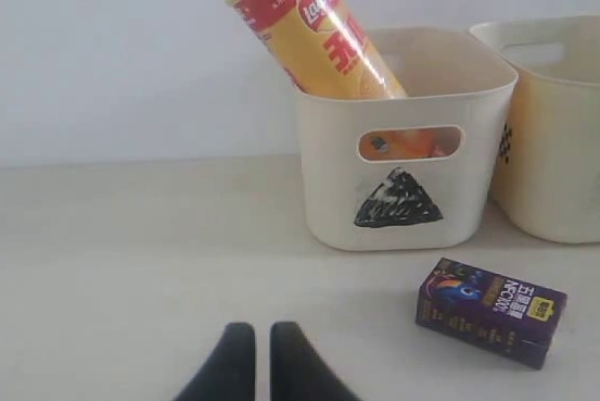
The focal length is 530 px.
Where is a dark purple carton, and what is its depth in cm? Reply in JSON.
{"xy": [507, 315], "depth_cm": 35.5}
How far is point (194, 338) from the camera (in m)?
0.409
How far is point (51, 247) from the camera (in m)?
0.542
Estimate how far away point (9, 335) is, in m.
0.429
